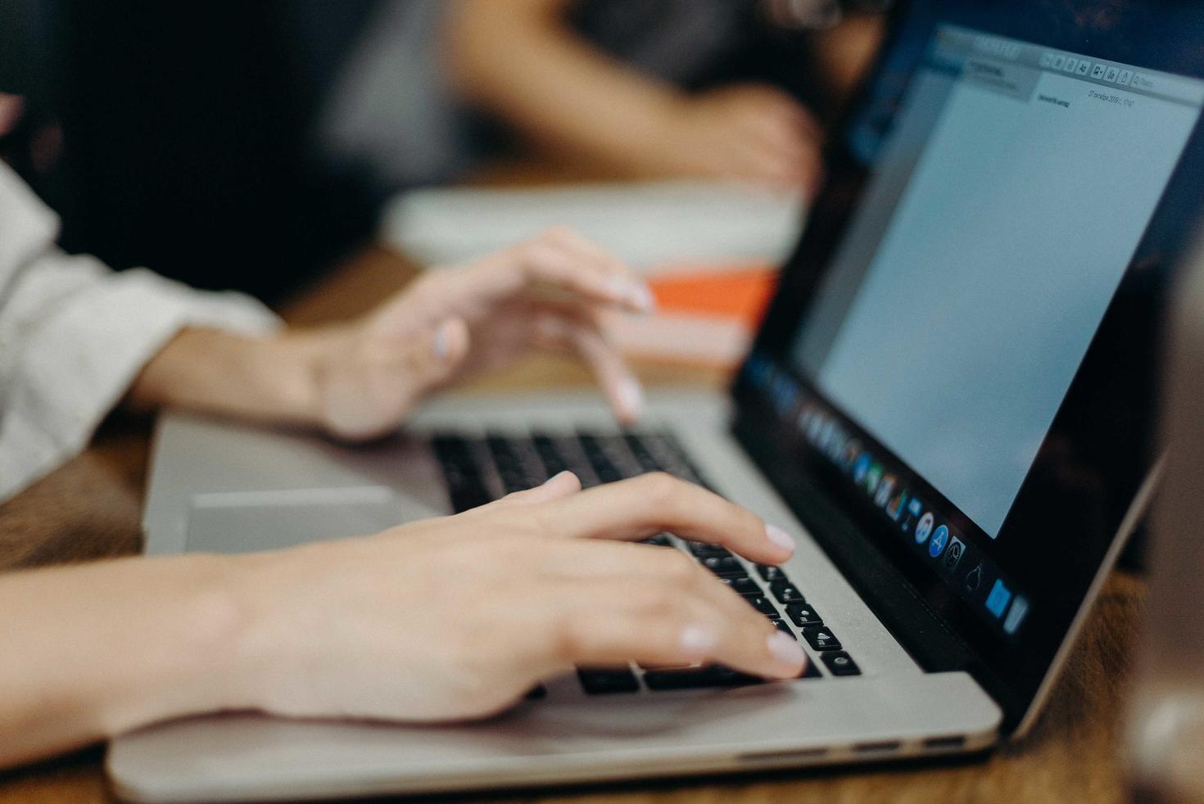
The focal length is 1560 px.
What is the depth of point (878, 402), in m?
0.57
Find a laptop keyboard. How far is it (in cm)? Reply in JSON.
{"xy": [614, 463], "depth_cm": 62.8}
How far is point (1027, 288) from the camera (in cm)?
50.9
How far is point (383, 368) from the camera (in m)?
0.64
